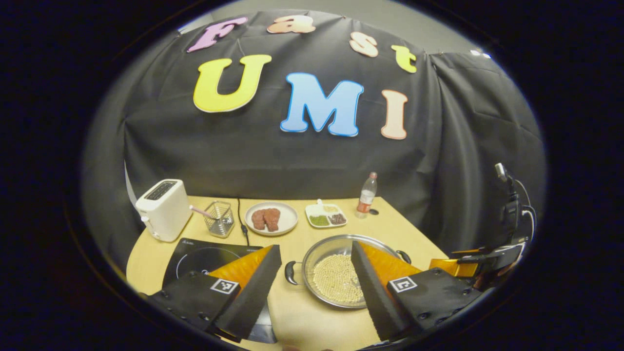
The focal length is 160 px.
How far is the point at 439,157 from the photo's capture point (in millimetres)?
722

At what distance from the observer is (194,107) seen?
499 mm

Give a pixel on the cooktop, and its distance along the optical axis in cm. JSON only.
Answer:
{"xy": [204, 253], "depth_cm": 33.1}

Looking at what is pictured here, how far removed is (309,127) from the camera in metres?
0.675

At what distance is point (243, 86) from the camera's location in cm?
52.6

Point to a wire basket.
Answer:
[218, 219]

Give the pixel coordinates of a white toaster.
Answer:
(163,209)

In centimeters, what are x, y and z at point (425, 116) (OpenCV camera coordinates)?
(72.6, -44.1, 73.0)

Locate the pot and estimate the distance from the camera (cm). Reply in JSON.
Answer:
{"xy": [331, 246], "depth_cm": 43.2}

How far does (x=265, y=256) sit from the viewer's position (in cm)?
11.8

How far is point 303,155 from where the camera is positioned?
2.386ft

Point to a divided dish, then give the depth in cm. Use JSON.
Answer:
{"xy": [326, 215], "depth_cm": 67.8}

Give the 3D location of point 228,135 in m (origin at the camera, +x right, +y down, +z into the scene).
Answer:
(-0.381, -0.215, 0.607)

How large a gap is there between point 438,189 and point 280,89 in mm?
1048

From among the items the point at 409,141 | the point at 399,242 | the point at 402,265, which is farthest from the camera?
the point at 409,141

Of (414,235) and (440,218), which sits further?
(440,218)

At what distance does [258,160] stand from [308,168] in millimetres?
244

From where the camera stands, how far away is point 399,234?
56.7cm

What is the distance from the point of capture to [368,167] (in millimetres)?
830

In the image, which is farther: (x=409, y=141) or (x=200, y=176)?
(x=409, y=141)

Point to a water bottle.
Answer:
(365, 195)

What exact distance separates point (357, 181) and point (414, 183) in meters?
0.425

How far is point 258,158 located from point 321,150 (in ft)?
0.979
